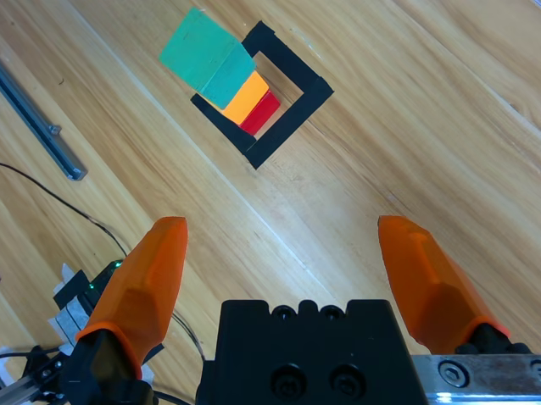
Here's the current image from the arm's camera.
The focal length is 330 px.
Behind the surface at x=329, y=214, at a greater camera distance, sits the surface at x=15, y=44, by nine centimetres.
From the lens, the surface at x=280, y=91 is about thirty-two centimetres away.
The surface at x=6, y=147 and the surface at x=519, y=258 differ in depth, and the closer of them is the surface at x=519, y=258.
From the surface at x=280, y=91 to the surface at x=526, y=37 it is twenty centimetres.
The distance between the lens and the surface at x=526, y=37 is twenty-seven centimetres.
From the viewpoint of this photo, the surface at x=296, y=209 is thirty-one centimetres away.
